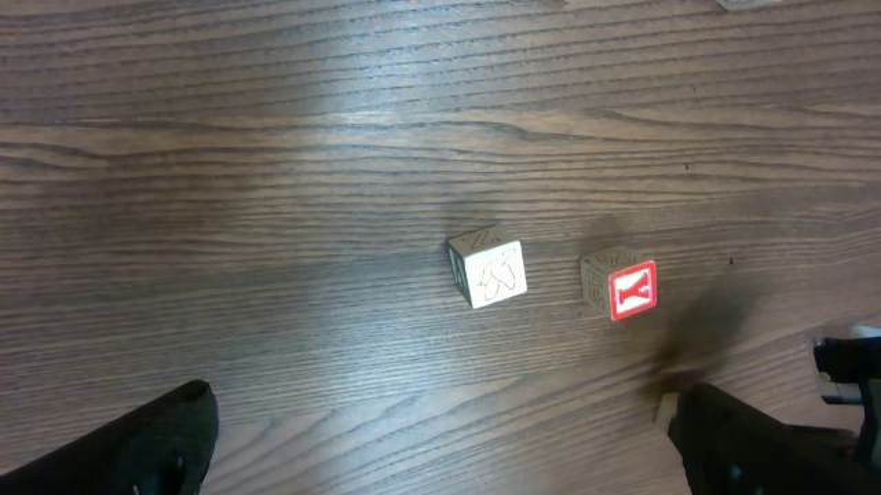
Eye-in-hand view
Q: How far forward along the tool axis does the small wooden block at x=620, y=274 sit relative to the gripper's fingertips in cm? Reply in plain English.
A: The fingertips would come level with the small wooden block at x=620, y=274 after a forward move of 14.3 centimeters.
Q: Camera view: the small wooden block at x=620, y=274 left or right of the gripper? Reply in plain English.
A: To reach the small wooden block at x=620, y=274, the hand has to go right.
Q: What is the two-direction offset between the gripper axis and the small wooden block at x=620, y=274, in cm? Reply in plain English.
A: The in-plane displacement from the gripper axis to the small wooden block at x=620, y=274 amounts to 9.8 centimeters right and 4.8 centimeters down.
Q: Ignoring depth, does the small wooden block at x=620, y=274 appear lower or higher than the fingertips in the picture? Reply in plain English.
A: In the picture, the small wooden block at x=620, y=274 appears higher than the fingertips.
